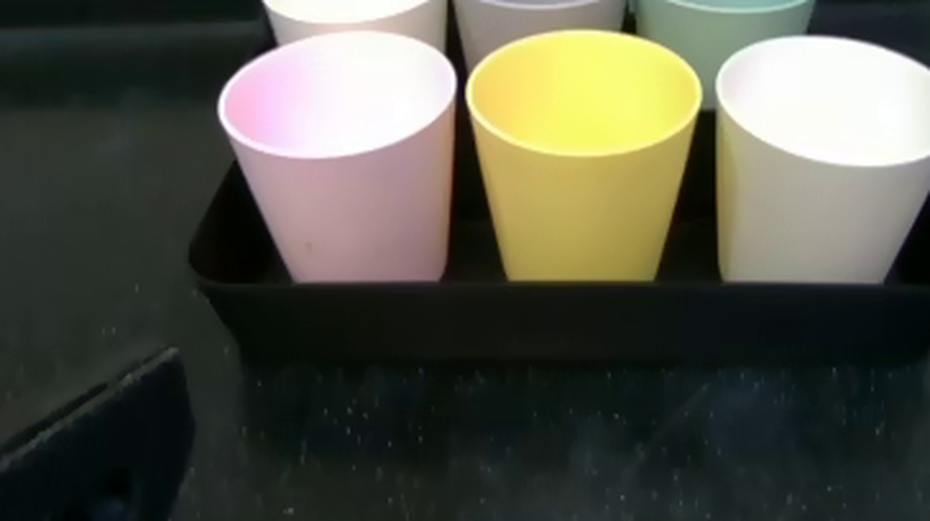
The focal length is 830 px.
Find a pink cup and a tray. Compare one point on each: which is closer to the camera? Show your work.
Pink cup: at (346, 157), depth ≈ 23.8 cm
Tray: at (583, 320), depth ≈ 27.6 cm
Compare the depths: 23.8 < 27.6
Closer: pink cup
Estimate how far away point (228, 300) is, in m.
0.267
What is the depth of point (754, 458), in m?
0.255
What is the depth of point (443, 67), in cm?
27.7
